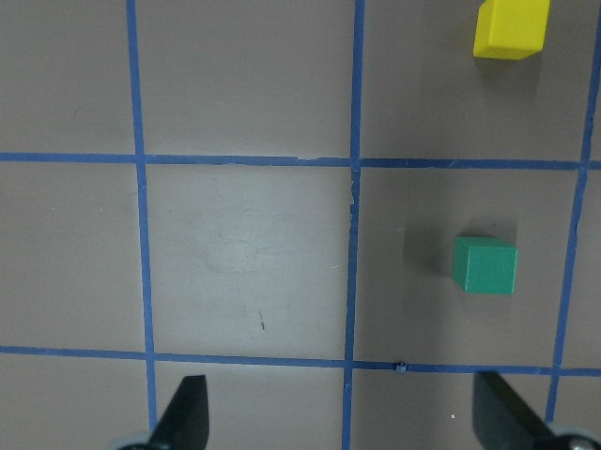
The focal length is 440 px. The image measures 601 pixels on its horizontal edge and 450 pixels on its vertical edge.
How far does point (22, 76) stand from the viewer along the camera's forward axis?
0.469 m

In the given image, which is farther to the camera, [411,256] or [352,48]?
[411,256]

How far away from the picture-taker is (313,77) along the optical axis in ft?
1.490

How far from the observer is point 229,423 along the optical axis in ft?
1.810

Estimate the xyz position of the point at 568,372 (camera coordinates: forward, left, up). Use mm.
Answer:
(513, -305, -175)

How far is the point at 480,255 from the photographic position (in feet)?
1.419

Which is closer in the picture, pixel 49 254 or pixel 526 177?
pixel 526 177

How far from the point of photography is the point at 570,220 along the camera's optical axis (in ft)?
1.554

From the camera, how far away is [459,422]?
533 millimetres

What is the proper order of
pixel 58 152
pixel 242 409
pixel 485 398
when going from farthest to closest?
pixel 242 409
pixel 58 152
pixel 485 398

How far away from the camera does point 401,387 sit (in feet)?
1.730

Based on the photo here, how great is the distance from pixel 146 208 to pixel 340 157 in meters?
0.226

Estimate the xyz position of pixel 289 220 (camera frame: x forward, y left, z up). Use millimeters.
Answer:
(490, 21, 4)

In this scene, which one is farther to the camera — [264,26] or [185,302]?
[185,302]

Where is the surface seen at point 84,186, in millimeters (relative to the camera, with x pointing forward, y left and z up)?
(494, 253, 43)

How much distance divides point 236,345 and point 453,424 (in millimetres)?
281

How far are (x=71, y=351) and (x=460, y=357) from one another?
472 millimetres

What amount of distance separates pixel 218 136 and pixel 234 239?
116mm

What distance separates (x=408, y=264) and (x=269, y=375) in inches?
8.50

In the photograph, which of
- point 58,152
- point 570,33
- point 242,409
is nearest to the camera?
point 570,33

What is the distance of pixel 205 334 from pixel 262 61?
31.9 centimetres

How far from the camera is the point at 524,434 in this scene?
0.338ft

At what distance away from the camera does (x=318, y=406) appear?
540 millimetres
